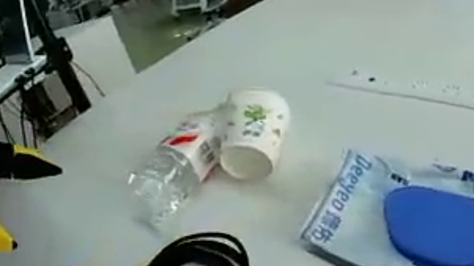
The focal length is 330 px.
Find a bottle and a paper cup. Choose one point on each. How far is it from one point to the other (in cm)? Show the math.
Bottle: at (180, 164), depth: about 32.3 cm
Paper cup: at (257, 114), depth: about 33.0 cm
Gap across the image: about 9.1 cm
Depth gap = 33.0 - 32.3 = 0.7 cm
Straight-line distance = sqrt(gap across the image^2 + depth gap^2) = sqrt(9.1^2 + 0.7^2) = 9.1 cm
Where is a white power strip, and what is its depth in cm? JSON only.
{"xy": [449, 93], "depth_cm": 35.6}
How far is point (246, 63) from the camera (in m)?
0.593
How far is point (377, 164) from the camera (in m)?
0.281
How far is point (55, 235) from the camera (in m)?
0.349
